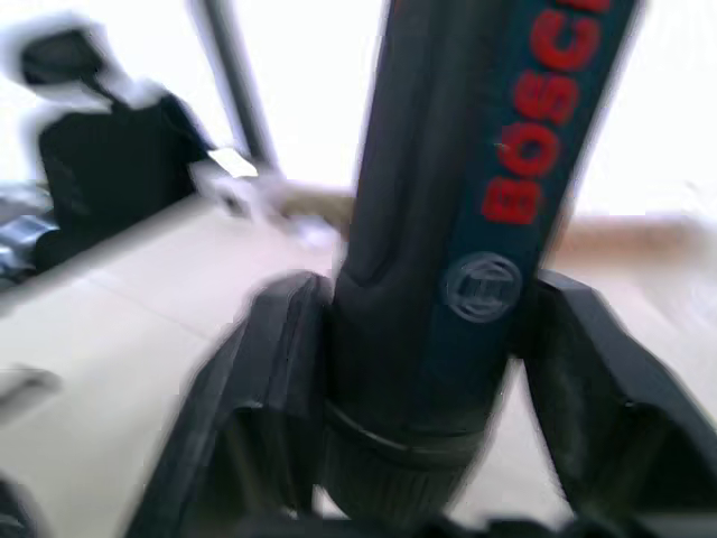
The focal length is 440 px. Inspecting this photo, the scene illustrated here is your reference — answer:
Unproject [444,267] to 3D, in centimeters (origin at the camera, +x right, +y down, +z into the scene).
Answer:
(1.2, 0.0, 6.4)

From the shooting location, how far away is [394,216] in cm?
6.5

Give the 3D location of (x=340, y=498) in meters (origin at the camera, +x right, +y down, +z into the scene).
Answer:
(-0.004, 0.050, 0.095)

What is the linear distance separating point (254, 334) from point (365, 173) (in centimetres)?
3.0

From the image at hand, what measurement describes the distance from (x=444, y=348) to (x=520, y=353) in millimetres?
20

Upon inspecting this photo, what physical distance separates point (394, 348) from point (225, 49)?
967 millimetres

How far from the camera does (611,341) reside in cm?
6.5

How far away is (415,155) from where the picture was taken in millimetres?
61

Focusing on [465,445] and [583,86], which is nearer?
[583,86]

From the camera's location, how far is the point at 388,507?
0.087 metres

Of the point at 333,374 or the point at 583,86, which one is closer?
the point at 583,86

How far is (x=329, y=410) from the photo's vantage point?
84mm

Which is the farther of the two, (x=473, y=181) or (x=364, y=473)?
(x=364, y=473)

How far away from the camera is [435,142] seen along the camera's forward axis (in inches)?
2.34

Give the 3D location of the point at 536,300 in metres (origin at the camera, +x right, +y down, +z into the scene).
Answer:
(0.030, 0.006, 0.075)

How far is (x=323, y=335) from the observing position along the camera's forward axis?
77 mm

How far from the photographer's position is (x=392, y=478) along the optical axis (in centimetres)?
8.3

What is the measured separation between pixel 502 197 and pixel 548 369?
3.2 cm

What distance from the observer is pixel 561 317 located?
7.2cm

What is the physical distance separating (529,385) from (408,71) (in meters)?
0.059

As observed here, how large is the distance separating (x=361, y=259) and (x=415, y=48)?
32 millimetres
